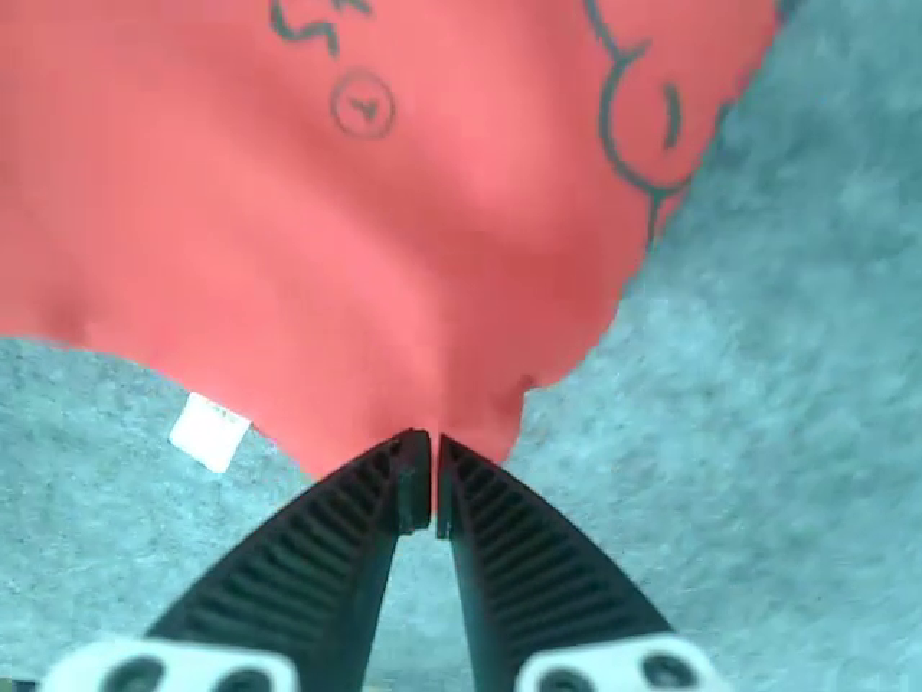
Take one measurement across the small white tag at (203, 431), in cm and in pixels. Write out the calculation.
True size: about 1.9 cm
Edges: (177, 418), (236, 448)
Apparent size = sqrt((236 - 177)^2 + (448 - 418)^2) = 66 px
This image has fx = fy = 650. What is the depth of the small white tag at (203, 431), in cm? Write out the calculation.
Distance = focal length * true size / apparent size = 650 * 1.9 / 66 = 18.7 cm
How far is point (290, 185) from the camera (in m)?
0.141
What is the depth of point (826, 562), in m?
0.208
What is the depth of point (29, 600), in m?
0.235
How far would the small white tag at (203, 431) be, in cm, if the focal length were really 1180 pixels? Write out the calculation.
Distance = focal length * true size / apparent size = 1180 * 1.9 / 66 = 34.0 cm
